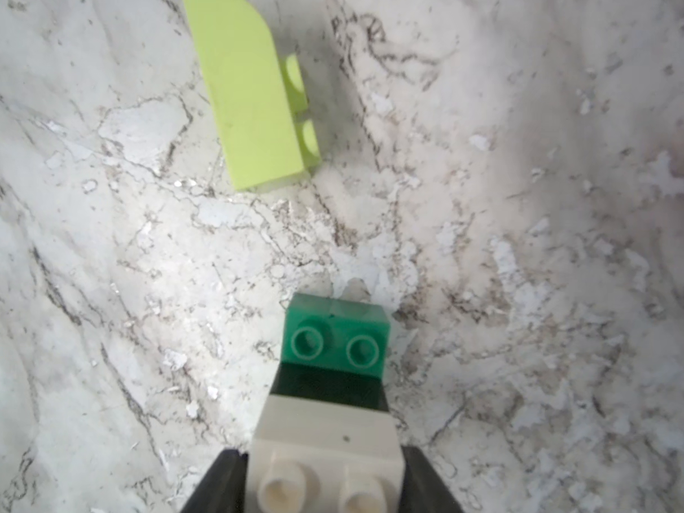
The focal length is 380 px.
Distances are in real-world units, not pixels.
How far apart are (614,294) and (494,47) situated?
85mm

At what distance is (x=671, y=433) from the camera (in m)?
0.140

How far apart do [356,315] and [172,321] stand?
0.221ft

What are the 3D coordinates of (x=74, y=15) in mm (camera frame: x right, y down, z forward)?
(-89, -74, 118)

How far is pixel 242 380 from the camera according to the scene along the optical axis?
0.441 ft

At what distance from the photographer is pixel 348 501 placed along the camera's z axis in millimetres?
78

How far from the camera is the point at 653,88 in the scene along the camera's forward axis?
0.415 ft

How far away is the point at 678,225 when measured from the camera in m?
0.132

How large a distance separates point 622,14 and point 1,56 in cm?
20.1

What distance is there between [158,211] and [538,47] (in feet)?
0.435

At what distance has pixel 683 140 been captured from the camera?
0.422 feet

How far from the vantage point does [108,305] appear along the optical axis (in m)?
0.130

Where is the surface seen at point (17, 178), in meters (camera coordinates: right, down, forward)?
(-0.115, -0.026, 0.124)

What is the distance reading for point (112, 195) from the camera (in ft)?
0.412

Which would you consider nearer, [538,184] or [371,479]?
[371,479]

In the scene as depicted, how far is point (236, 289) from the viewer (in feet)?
0.428

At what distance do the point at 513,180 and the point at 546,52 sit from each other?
0.037 m

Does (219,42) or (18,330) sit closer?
(219,42)

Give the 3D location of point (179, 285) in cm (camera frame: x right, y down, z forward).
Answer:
(-5.8, 1.0, 13.0)

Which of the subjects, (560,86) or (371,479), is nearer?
(371,479)

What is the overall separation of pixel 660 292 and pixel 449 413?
0.078 m
